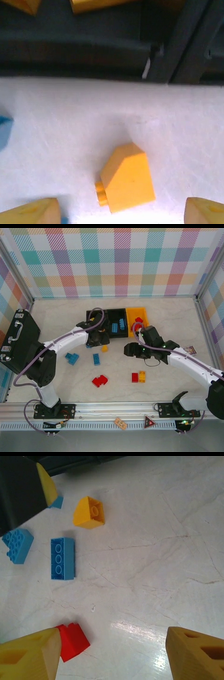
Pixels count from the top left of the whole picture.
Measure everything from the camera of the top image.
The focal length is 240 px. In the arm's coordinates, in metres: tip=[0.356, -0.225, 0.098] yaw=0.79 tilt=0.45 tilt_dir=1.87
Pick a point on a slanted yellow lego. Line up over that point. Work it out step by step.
Slanted yellow lego: at (124, 181)
Spot straight below the gripper: (97, 164)
Offset right in the picture ≈ 0.012 m
Offset up in the picture ≈ -0.004 m
Picture right, in the arm's axes = (cos(yaw), sin(yaw)) = (cos(0.79), sin(0.79)) = (0.704, 0.710)
Picture up, in the arm's axes = (-sin(yaw), cos(yaw)) = (-0.710, 0.704)
Move = offset right × picture right + offset up × picture up = 0.012 × (0.704, 0.710) + (-0.004) × (-0.710, 0.704) = (0.011, 0.006) m
New position = tip + move = (0.356, -0.225) + (0.011, 0.006) = (0.367, -0.219) m
Length of the move = √(0.011² + 0.006²) = 0.013 m
Lined up before moving (within 0.02 m)? 0.013 < 0.02, so yes
